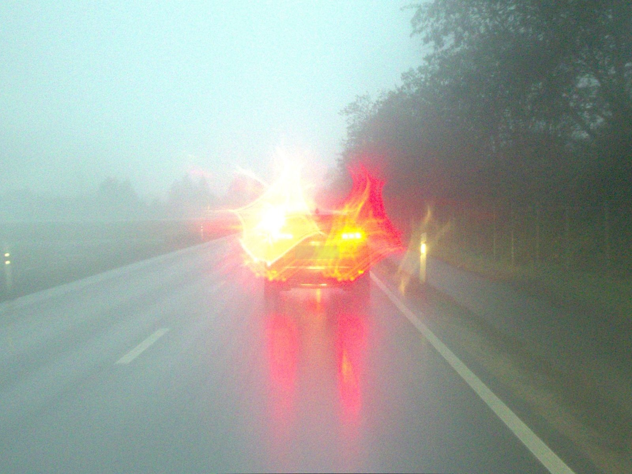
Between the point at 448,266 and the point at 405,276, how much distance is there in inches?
291

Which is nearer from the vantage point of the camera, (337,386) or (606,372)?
(606,372)

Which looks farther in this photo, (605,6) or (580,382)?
(605,6)

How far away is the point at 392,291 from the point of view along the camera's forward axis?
2116cm

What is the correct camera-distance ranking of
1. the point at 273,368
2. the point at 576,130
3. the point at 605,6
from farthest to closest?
the point at 576,130, the point at 605,6, the point at 273,368

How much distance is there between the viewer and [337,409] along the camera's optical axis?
69.3 ft

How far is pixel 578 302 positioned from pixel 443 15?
12.6 meters

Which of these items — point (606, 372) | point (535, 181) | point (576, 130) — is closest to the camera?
point (606, 372)

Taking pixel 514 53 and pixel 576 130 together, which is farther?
pixel 576 130

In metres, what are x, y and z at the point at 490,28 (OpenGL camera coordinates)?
(4.46, 5.30, -34.56)

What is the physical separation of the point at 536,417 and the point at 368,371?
38.3 feet

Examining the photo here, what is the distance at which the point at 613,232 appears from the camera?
35.5 metres

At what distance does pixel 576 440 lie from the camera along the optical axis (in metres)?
9.60

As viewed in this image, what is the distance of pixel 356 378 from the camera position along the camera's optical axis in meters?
21.2

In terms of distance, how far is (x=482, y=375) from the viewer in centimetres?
1251

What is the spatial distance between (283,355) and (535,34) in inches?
579

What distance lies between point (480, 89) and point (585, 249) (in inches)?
254

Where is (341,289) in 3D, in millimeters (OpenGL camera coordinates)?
(398, -817, -21330)

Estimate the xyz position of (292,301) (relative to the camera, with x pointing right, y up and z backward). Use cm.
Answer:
(-38, -100, -2114)

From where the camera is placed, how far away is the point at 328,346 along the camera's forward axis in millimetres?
21160

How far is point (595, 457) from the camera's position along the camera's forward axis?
893 cm

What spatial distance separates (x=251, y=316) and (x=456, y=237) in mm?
8228

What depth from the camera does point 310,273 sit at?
21184 millimetres
